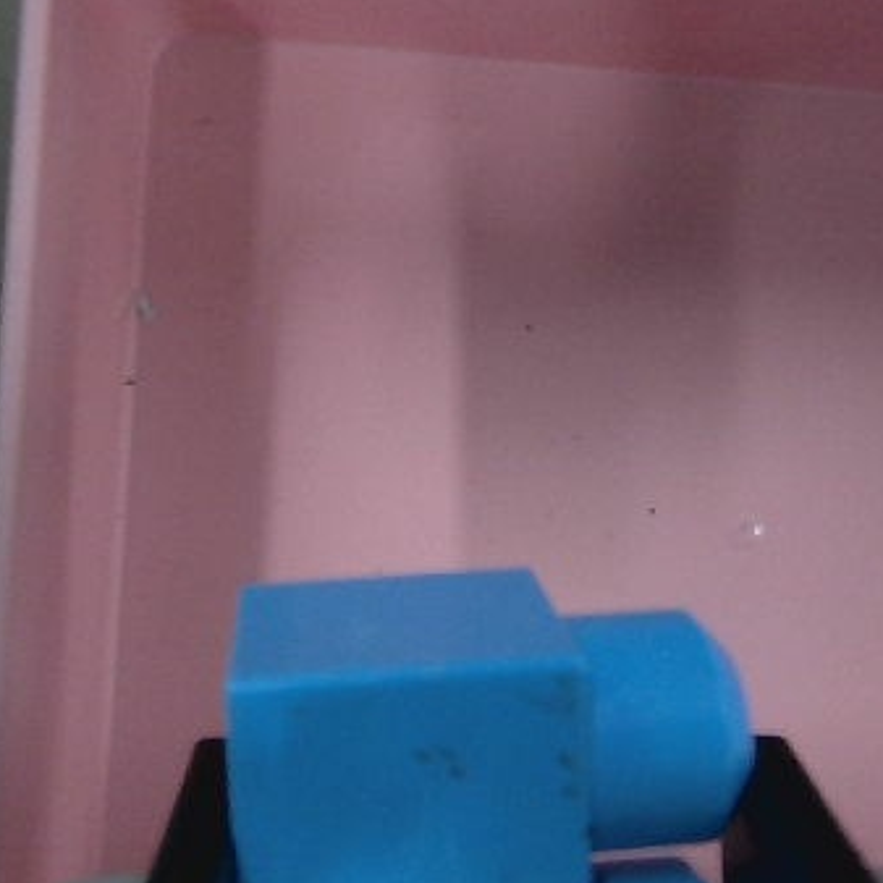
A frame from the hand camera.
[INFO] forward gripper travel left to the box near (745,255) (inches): 6
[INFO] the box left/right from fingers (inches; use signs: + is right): 3
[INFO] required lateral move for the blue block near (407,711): left
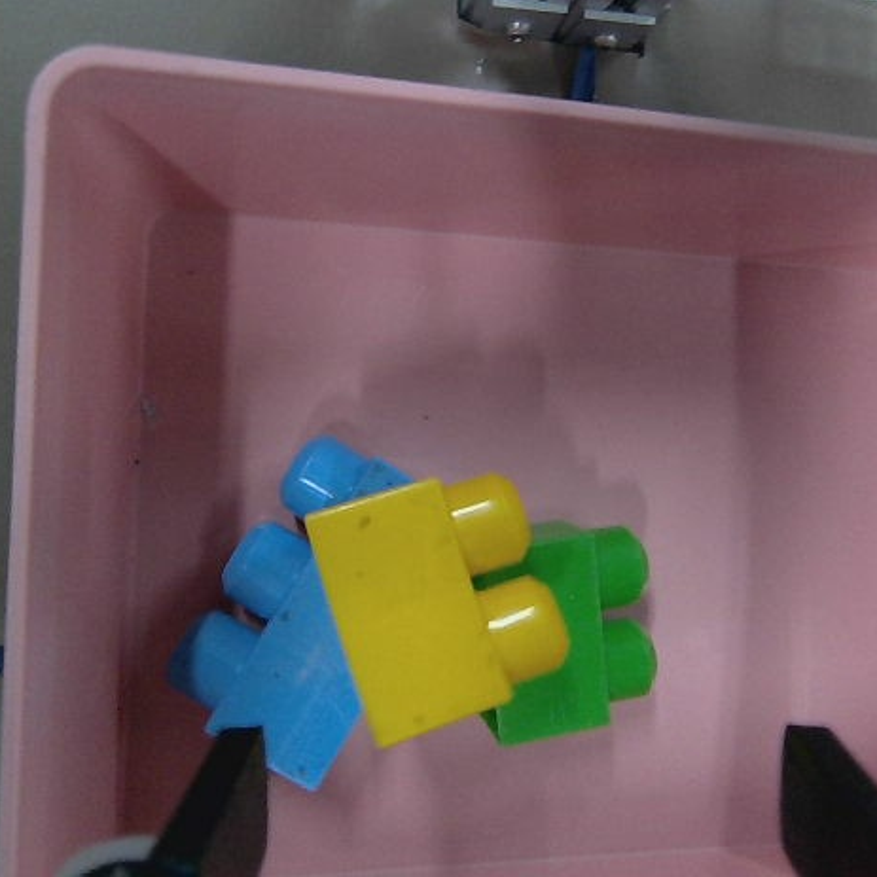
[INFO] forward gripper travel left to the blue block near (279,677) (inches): 4
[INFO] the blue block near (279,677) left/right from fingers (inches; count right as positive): -3
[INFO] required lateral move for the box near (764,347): right
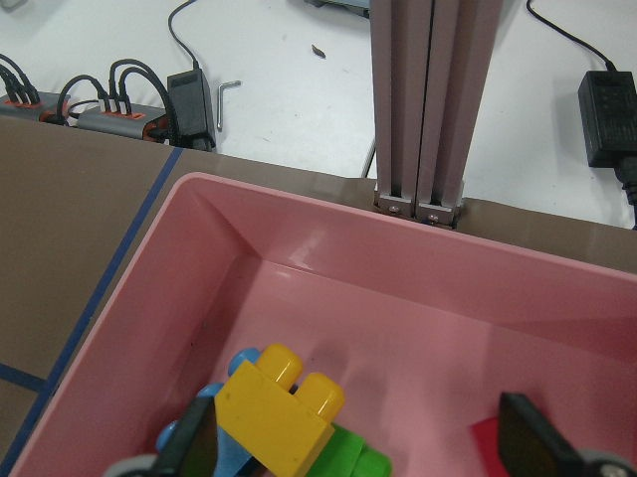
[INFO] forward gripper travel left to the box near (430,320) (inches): 7
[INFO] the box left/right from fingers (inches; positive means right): 3
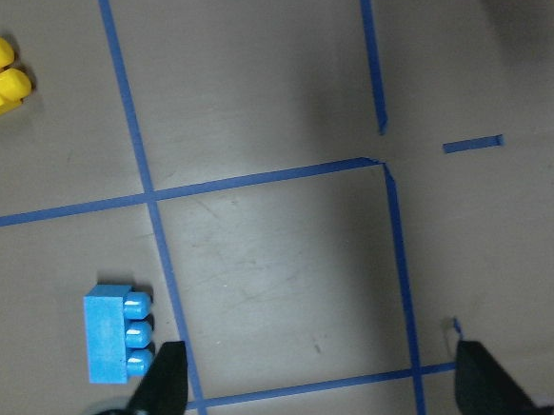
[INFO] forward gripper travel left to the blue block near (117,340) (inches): 10
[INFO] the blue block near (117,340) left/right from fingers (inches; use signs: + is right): -7
